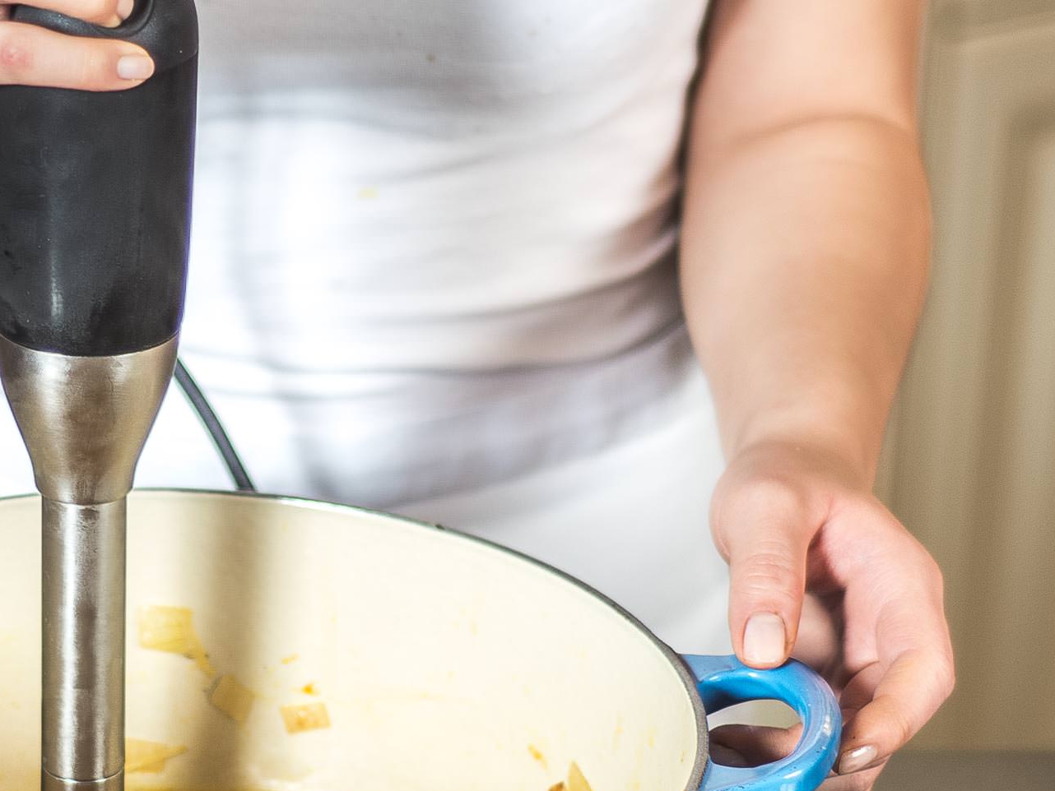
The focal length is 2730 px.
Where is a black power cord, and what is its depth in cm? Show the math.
Pixel: (214, 428)
Opposite edges: (177, 363), (249, 490)
Apparent span = √((249 - 177)² + (490 - 363)²) = 146 px
Actual span ≈ 4.7 cm
Distance = focal length × actual span / apparent span = 2730 × 4.7 / 146 = 87.9 cm
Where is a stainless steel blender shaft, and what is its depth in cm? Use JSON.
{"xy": [82, 602], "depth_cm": 68.2}
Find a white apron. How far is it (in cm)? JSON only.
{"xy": [542, 511], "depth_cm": 95.7}
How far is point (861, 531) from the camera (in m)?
0.754
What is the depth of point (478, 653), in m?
0.783
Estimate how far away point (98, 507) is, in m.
0.671
